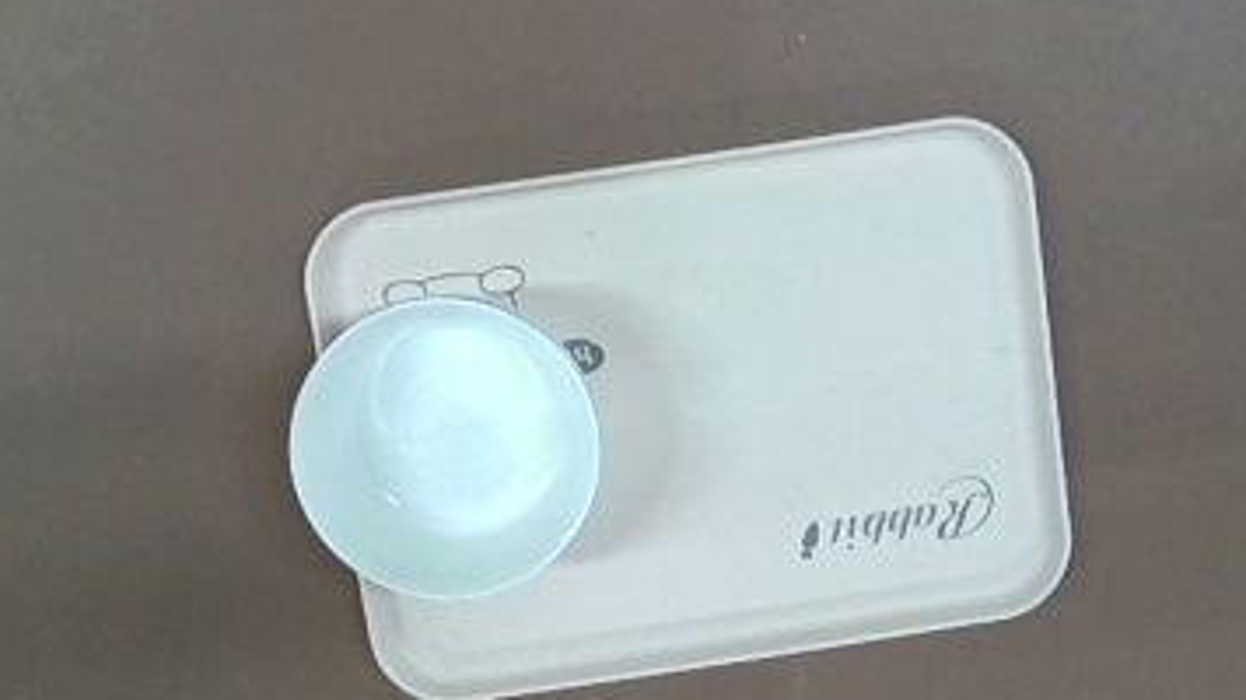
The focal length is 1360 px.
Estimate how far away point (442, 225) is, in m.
0.57
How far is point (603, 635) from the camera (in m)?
0.59
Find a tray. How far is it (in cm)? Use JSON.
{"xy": [799, 327], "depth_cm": 57.9}
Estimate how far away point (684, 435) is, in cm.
58.4
